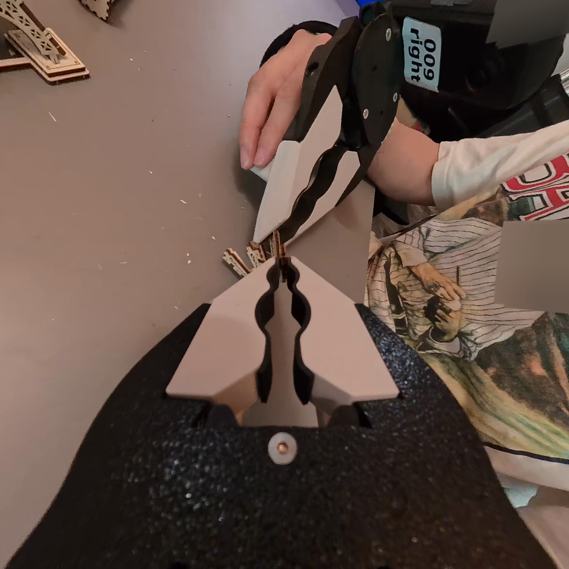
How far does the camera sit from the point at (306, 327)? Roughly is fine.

9 cm.

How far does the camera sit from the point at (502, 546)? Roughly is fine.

4 cm.

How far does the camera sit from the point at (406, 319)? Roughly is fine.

29 cm.

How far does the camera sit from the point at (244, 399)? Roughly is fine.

7 cm.

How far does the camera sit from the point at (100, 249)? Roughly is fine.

13 cm.

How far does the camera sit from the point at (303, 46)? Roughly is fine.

16 cm.

